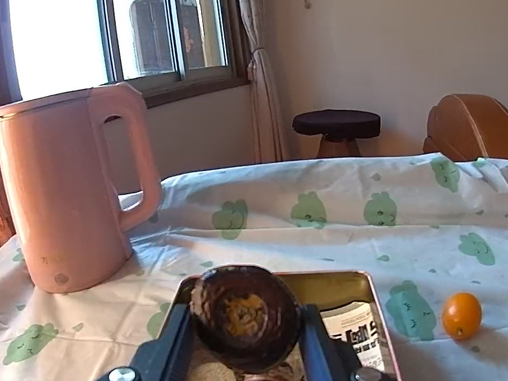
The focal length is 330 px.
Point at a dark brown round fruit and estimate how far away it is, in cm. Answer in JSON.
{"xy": [244, 310], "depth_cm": 10.8}
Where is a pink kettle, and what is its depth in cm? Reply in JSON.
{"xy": [71, 223], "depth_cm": 31.3}
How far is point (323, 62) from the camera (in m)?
2.229
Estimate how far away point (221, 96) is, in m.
1.937
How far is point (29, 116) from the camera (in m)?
0.253
